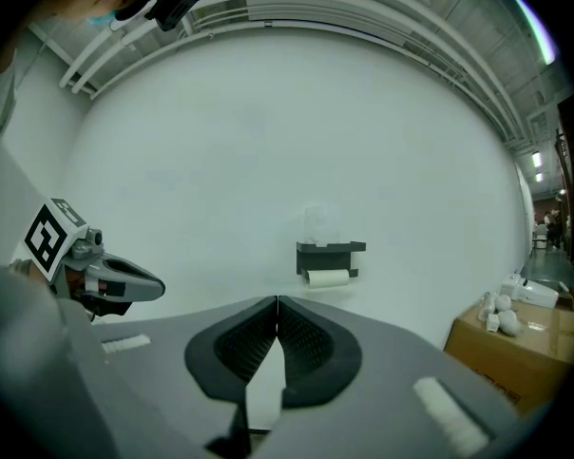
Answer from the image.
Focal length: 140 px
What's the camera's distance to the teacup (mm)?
I'd need a view that shows the teacup, and this one doesn't.
What depth does the camera see point [302, 137] at (mm)?
409 mm from the camera.
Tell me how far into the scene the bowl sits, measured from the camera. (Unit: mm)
I can't find the bowl in this picture.
what is distance of point [376, 220] to the camera
(Unit: mm)
405 mm.
